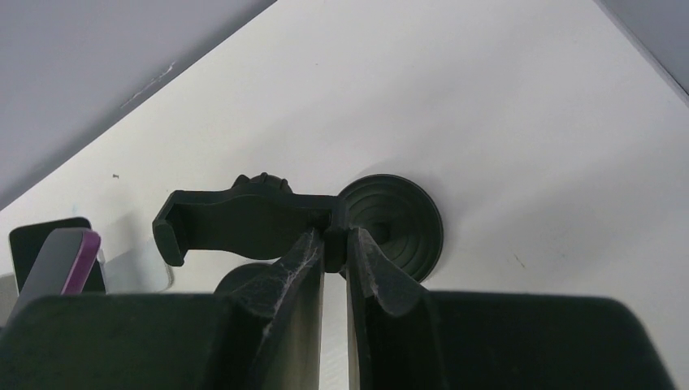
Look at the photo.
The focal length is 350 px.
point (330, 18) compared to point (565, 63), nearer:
point (565, 63)
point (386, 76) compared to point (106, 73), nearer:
point (386, 76)
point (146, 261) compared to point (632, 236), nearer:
point (632, 236)
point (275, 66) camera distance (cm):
42.2
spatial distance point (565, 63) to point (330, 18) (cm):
25.3
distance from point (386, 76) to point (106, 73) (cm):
35.6
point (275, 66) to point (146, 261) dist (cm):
29.0
